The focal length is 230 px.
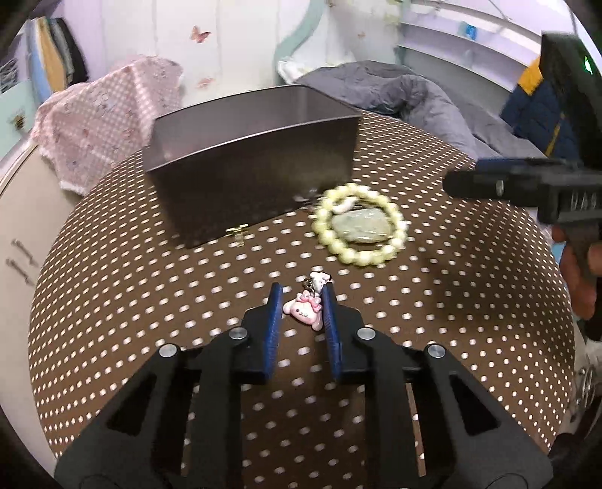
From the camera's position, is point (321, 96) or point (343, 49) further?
point (343, 49)

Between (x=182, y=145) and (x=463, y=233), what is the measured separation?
253mm

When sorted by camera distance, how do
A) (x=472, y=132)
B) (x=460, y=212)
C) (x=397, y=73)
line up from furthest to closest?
(x=397, y=73) → (x=472, y=132) → (x=460, y=212)

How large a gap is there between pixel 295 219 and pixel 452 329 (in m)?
0.131

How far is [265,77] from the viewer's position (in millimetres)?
1338

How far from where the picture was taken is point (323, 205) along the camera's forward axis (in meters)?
0.161

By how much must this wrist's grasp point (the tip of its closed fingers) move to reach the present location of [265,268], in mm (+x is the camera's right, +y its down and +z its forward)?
(-22, -13, 10)

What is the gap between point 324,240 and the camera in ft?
0.489

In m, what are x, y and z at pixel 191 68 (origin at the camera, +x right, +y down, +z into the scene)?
(-0.692, -1.027, 1.059)

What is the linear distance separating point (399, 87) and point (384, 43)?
1.096 meters

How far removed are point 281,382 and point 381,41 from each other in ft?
7.282

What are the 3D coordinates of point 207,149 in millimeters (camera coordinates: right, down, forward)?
(-47, -42, 104)

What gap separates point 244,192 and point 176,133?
0.097 meters

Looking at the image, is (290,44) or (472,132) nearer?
(472,132)

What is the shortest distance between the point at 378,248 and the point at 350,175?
6.0 centimetres

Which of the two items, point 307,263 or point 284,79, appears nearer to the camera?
point 307,263

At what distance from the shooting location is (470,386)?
4.1 cm

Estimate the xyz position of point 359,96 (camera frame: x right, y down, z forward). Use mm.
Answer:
(287, -692, 1010)

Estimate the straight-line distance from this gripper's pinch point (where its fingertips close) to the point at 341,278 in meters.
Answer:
0.026

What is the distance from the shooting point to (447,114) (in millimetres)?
652

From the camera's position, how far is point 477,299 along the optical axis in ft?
0.400

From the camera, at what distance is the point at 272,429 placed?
0.080 metres

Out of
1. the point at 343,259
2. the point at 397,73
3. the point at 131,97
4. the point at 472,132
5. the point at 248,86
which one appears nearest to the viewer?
the point at 343,259

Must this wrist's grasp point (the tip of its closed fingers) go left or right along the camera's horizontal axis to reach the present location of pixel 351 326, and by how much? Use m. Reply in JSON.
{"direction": "right", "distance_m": 0.018}

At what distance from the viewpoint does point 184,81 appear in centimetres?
109.7

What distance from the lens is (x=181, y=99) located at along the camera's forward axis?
46.10 inches

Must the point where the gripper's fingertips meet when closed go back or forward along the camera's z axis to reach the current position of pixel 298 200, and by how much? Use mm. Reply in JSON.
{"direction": "forward", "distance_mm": 33}
